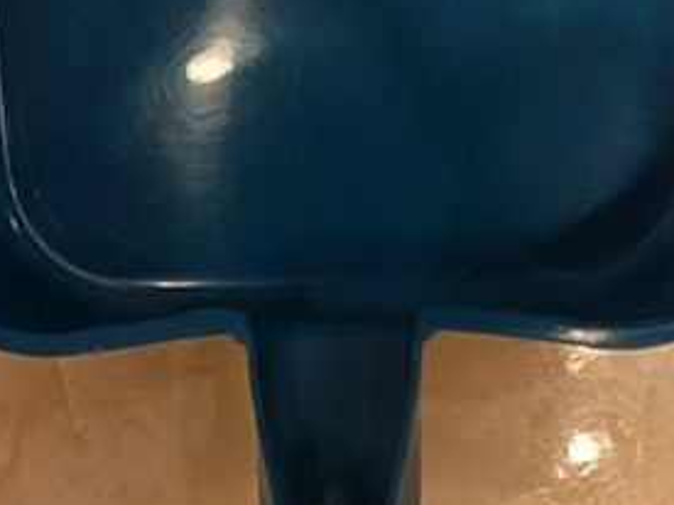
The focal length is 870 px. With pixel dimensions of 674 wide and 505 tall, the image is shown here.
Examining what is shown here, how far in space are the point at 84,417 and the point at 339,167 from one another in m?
0.060

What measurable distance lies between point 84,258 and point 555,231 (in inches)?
2.64

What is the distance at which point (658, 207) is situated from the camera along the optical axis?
117 millimetres

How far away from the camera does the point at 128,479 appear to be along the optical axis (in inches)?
5.48

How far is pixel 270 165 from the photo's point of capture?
0.119 meters

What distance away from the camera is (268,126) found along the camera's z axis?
0.386ft

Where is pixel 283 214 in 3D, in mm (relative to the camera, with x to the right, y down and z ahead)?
(-7, -5, 120)

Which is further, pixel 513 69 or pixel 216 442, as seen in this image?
pixel 216 442

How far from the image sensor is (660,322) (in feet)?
0.321

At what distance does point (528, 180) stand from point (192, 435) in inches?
2.59

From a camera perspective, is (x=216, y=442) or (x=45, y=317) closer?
(x=45, y=317)

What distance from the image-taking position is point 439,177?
0.118 metres

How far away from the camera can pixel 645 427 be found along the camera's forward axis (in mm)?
131

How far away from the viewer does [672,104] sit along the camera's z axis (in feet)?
0.377

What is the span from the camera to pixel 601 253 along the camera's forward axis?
0.389ft

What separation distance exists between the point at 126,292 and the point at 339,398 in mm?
44

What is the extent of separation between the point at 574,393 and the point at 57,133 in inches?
3.43

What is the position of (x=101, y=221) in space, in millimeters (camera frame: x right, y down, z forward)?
(-34, -4, 121)

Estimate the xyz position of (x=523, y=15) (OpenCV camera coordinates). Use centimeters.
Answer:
(2.6, -3.2, 11.4)

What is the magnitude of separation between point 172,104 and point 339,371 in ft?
0.159
